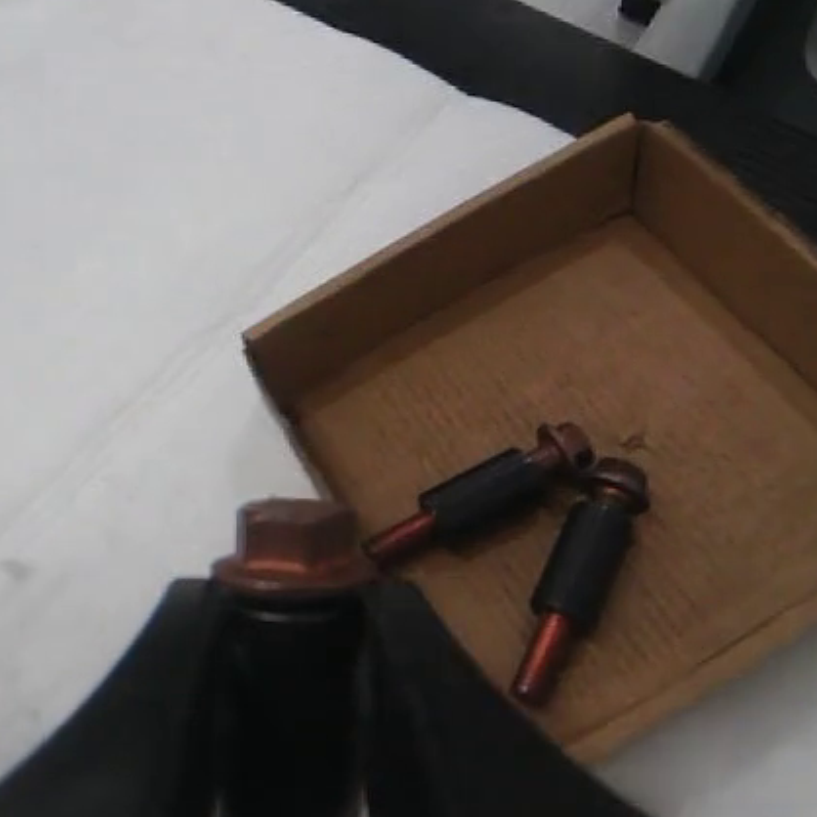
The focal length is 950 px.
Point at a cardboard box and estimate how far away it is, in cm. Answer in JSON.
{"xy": [618, 292], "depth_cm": 33.2}
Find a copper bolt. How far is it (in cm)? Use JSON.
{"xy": [298, 550], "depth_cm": 10.8}
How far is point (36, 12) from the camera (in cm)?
45.9
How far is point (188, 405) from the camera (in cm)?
33.7
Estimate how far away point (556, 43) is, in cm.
40.1
